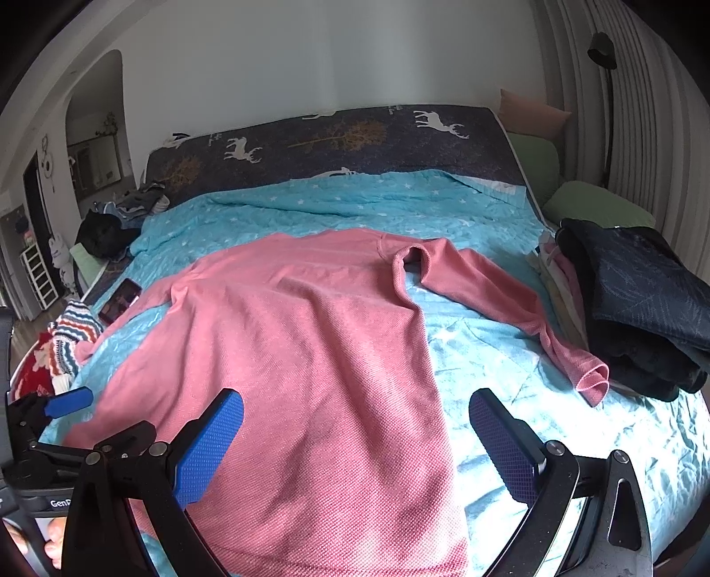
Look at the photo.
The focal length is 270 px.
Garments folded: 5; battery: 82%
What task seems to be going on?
Someone seems to be folding clothes on a bed using hand-held grippers.
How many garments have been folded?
5 garments
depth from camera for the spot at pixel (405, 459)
0.150 m.
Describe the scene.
A pink long-sleeved top is spread out on a bed with a bright blue cover, with black gripper jaws with blue pads in the foreground. A stack of folded dark clothes sits on the right, and more items are piled on the left. Behind the bed are a dark headboard with white animal figures, a pale wall and a striped curtain.
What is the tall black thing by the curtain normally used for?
Lighting the room
